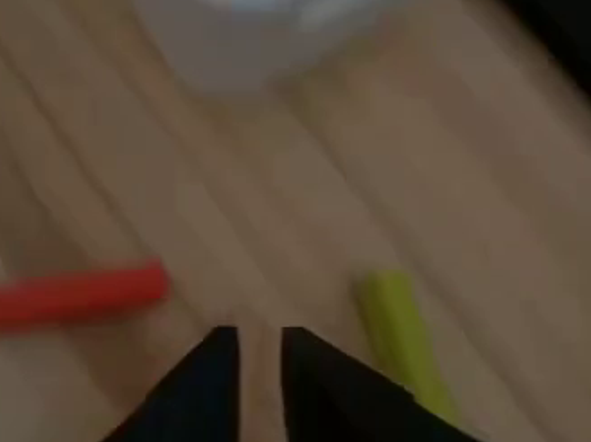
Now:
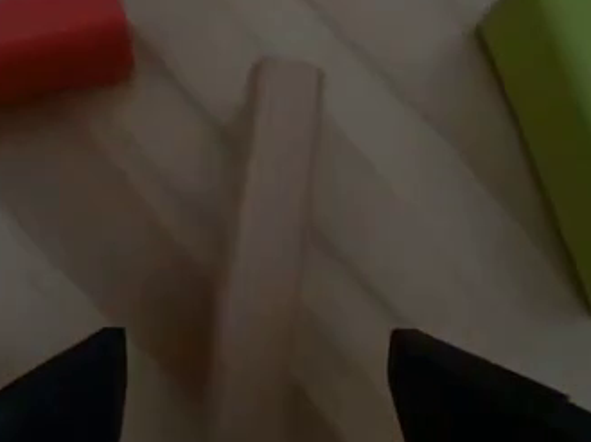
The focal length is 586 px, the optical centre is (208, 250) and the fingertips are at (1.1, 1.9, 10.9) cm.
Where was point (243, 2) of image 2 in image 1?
[227, 263]
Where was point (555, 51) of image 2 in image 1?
[384, 316]
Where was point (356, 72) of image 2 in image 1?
[286, 307]
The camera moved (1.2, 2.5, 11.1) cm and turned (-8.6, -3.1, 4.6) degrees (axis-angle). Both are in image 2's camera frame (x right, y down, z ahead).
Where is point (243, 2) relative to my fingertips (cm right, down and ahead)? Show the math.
In image 1: (227, 263)
Lens distortion: small
With the camera's turn undone = (227, 263) rotated by (8.6, 3.1, -4.6) degrees = (257, 172)
Shift in y = 172 − 2 = 170 px
Pixels from centre = 172 − 250 = -78 px
Depth = (focal length × move down − pixels from centre × move ahead) / shift = (586 × 2.5 − (-78) × 11.1) / 170 = (1465 − (-865.8)) / 170 = 2330.8 / 170 = 13.7 cm
Right of the camera = (x − centre x) × depth / focal length = (243 − 208) × 13.7 / 586 = 0.8 cm
Down from the camera = (y − centre y) × depth / focal length = (2 − 250) × 13.7 / 586 = -5.8 cm
Offset = (right, down, depth) − fingertips = (0.8, -5.8, 13.7) − (1.1, 1.9, 10.9) = (-0.3, -7.7, 2.8) cm
Between the fingers? no
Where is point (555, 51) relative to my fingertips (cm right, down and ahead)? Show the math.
In image 1: (384, 316)
Lens distortion: small
With the camera's turn undone = (384, 316) rotated by (8.6, 3.1, -4.6) degrees = (420, 212)
Shift in y = 212 − 51 = 161 px
Pixels from centre = 212 − 250 = -38 px
Depth = (focal length × move down − pixels from centre × move ahead) / shift = (586 × 2.5 − (-38) × 11.1) / 161 = (1465 − (-421.8)) / 161 = 1886.8 / 161 = 11.7 cm
Right of the camera = (x − centre x) × depth / focal length = (555 − 208) × 11.7 / 586 = 6.9 cm
Down from the camera = (y − centre y) × depth / focal length = (51 − 250) × 11.7 / 586 = -4.0 cm
Offset = (right, down, depth) − fingertips = (6.9, -4.0, 11.7) − (1.1, 1.9, 10.9) = (5.8, -5.9, 0.8) cm
Between the fingers? no
